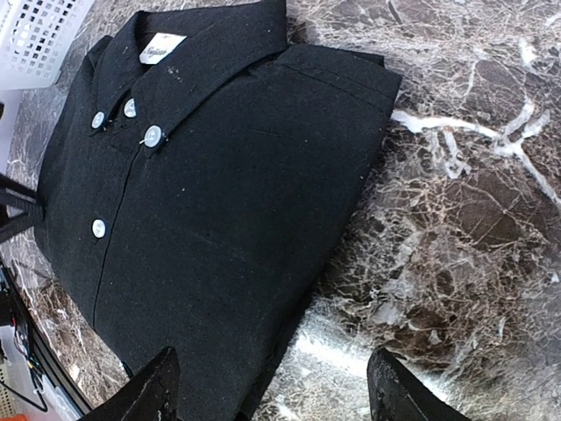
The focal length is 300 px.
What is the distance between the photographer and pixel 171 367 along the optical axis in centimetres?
8.5

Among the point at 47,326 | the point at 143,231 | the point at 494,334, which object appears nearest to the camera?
the point at 494,334

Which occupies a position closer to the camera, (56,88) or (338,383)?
(338,383)

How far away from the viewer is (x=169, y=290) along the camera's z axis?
0.146 m

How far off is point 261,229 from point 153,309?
0.261 ft

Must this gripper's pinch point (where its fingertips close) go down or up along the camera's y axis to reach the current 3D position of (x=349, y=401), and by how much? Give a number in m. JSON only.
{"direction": "down", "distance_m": 0.041}

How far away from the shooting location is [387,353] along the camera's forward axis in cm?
8.4

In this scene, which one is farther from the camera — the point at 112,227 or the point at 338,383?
the point at 112,227

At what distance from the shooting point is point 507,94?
0.314 ft

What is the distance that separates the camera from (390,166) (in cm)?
12.2

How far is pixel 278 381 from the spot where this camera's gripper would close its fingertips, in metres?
0.062

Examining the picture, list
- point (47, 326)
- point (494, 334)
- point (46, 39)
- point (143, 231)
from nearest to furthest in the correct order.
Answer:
point (494, 334) → point (143, 231) → point (46, 39) → point (47, 326)

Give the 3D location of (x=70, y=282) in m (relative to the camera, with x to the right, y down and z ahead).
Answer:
(-0.161, 0.057, 0.198)

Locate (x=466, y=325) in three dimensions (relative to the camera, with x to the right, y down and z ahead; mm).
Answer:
(82, 48, 102)

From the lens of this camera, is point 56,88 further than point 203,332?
Yes

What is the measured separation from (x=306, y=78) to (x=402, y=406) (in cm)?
12.0

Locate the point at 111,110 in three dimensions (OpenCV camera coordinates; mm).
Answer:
(-102, -63, 164)

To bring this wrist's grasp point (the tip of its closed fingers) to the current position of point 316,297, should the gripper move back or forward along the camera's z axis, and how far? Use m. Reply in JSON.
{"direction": "forward", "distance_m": 0.042}

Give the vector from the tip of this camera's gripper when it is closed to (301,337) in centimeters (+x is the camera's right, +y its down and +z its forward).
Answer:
(1.4, 1.0, 4.4)

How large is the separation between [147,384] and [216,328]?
0.067 meters

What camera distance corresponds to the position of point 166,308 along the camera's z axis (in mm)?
147

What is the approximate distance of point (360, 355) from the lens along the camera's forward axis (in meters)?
0.123

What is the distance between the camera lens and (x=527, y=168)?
3.65 inches

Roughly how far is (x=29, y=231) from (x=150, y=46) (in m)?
0.335

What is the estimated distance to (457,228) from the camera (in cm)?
10.7

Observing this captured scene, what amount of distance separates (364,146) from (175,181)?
0.294 ft

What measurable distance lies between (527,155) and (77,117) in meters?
0.283
